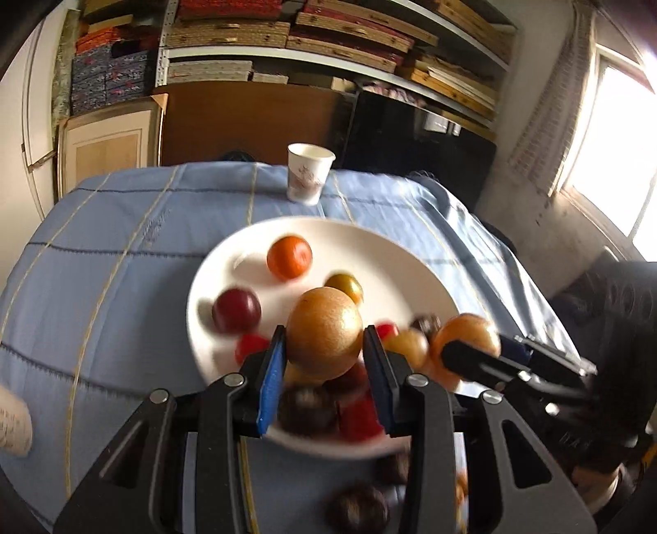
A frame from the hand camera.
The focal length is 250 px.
The distance separating the surface at 490,121 and the surface at 438,309 is roughly 1676 mm.
The photo places the surface at 438,309 at a depth of 251 mm.
The estimated distance from the surface at 483,374 to the surface at 129,346 is 259 mm.
The surface at 490,121 appears at a camera distance of 1171 mm.
Of the two, the surface at 376,130 and the surface at 483,374, the one nearest the camera is the surface at 483,374.
The estimated depth of the surface at 263,189 from the camera is 403 mm.
The distance between the lens and the surface at 179,327 is 194 mm.
The surface at 129,346 is at a depth of 165 mm.
